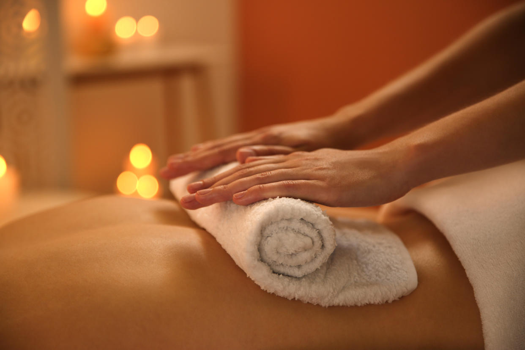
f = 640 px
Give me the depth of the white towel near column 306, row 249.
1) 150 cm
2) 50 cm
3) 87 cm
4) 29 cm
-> 2
